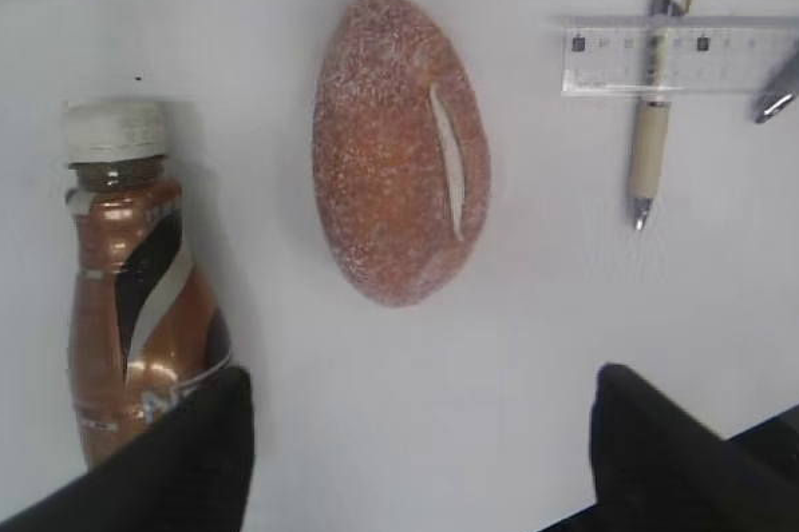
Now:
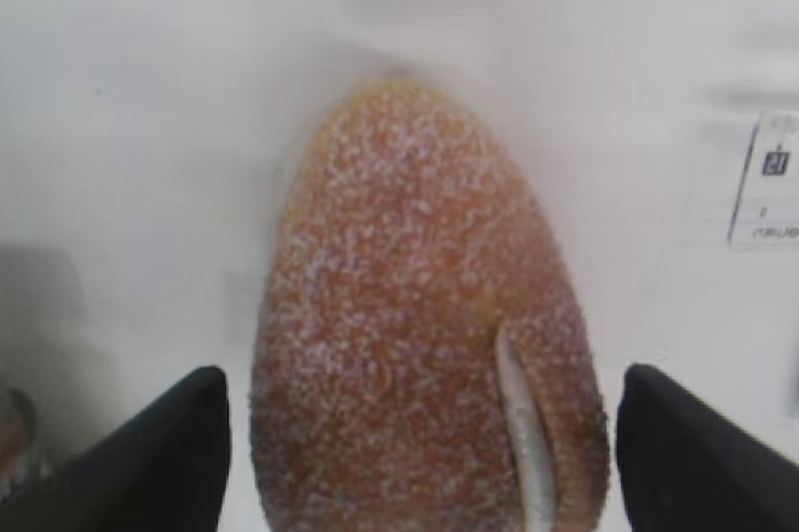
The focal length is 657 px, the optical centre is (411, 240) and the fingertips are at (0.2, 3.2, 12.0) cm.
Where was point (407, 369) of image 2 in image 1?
[388, 92]
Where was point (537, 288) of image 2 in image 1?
[447, 67]
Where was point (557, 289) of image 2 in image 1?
[458, 70]
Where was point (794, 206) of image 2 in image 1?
[594, 70]
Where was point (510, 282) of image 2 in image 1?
[435, 63]
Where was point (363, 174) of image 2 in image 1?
[366, 18]
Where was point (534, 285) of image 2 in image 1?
[446, 65]
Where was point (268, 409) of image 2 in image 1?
[324, 123]
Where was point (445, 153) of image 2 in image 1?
[403, 13]
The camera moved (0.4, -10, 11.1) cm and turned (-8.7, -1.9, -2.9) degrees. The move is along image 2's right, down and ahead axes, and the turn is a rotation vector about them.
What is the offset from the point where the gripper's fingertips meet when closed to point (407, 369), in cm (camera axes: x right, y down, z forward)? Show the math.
Same point in image 1: (388, 92)
Lens distortion: small
Corrected for the turn = (388, 92) rotated by (8.7, 1.9, 2.9) degrees = (420, -18)
Shift in y = -18 − 369 = -387 px
Pixels from centre = -18 − 240 = -258 px
Depth = (focal length × move down − pixels from centre × move ahead) ÷ shift = (657 × (-10) − (-258) × 11.1) ÷ (-387) = (-6570 − (-2863.8)) ÷ (-387) = -3706.2 ÷ (-387) = 9.6 cm
Right of the camera = (x − centre x) × depth ÷ focal length = (407 − 411) × 9.6 ÷ 657 = -0.1 cm
Down from the camera = (y − centre y) × depth ÷ focal length = (369 − 240) × 9.6 ÷ 657 = 1.9 cm
From the fingertips = (right, down, depth) − fingertips = (-0.1, 1.9, 9.6) − (0.2, 3.2, 12.0) = (-0.3, -1.3, -2.4) cm
Would closing now pinch that exact spot? no
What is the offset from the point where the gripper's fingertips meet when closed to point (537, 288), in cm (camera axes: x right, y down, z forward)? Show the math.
Same point in image 1: (447, 67)
Lens distortion: small
Corrected for the turn = (447, 67) rotated by (8.7, 1.9, 2.9) degrees = (483, -43)
Shift in y = -43 − 288 = -331 px
Pixels from centre = -43 − 240 = -283 px
Depth = (focal length × move down − pixels from centre × move ahead) ÷ shift = (657 × (-10) − (-283) × 11.1) ÷ (-331) = (-6570 − (-3141.3)) ÷ (-331) = -3428.7 ÷ (-331) = 10.4 cm
Right of the camera = (x − centre x) × depth ÷ focal length = (537 − 411) × 10.4 ÷ 657 = 2.0 cm
Down from the camera = (y − centre y) × depth ÷ focal length = (288 − 240) × 10.4 ÷ 657 = 0.8 cm
From the fingertips = (right, down, depth) − fingertips = (2.0, 0.8, 10.4) − (0.2, 3.2, 12.0) = (1.8, -2.4, -1.6) cm
Would closing now pinch that exact spot? no
